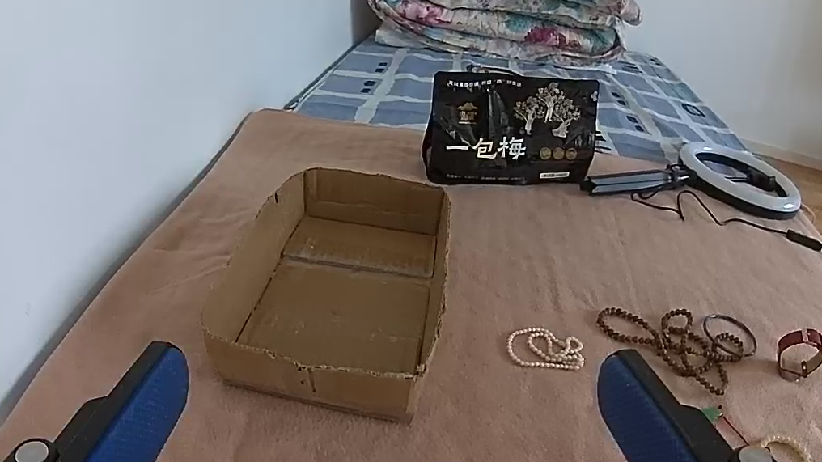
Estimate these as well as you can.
How much distance lies between the box seen at column 325, row 309 and the black snack bag seen at column 496, row 126, point to point? Round it.
0.34 m
Find the true width of the black snack bag. Round it.
0.15 m
